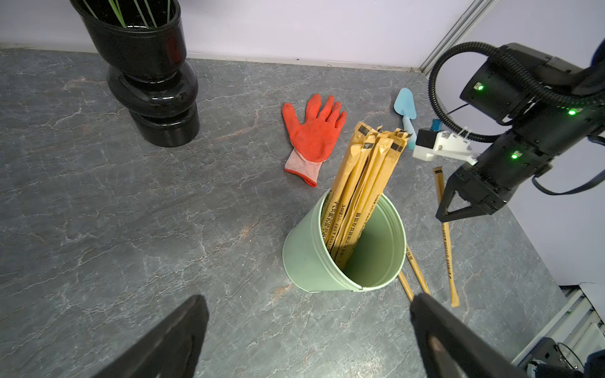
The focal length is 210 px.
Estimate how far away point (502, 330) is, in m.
0.408
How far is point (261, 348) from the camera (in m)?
0.279
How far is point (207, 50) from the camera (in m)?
0.470
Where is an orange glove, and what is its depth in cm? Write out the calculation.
Position in the image: (314, 137)
Edges: (286, 125), (333, 146)
Apparent span = sqrt((333 - 286)^2 + (146 - 125)^2) = 51 px
Physical span: about 10.7 cm
Depth = focal length * physical span / apparent span = 210 * 10.7 / 51 = 44.1 cm
